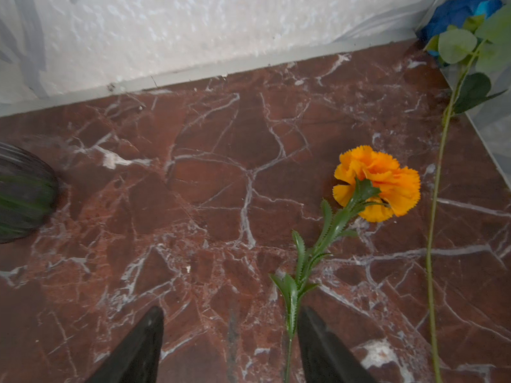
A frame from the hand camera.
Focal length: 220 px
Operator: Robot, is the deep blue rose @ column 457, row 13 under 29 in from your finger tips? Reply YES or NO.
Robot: YES
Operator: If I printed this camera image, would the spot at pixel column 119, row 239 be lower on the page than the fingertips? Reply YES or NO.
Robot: NO
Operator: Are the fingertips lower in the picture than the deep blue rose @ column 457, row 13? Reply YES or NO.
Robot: YES
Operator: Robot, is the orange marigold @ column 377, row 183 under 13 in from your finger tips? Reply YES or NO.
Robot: YES
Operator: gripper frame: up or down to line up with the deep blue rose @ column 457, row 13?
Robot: up
